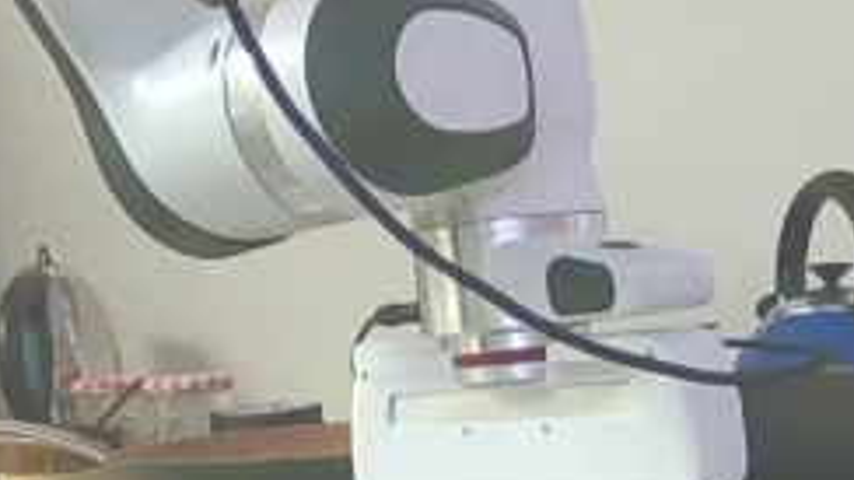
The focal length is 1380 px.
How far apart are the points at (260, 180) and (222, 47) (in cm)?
5.1
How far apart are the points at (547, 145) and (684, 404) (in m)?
0.12
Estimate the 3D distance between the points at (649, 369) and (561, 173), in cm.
9.4
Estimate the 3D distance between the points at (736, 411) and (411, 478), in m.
0.16
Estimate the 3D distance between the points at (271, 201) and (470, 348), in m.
0.11
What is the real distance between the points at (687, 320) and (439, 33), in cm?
15.4
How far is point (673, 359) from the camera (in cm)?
54.1
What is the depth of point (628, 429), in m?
0.56
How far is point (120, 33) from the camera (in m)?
0.55
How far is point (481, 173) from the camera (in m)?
0.53
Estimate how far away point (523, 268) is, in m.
0.56
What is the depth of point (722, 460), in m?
0.55
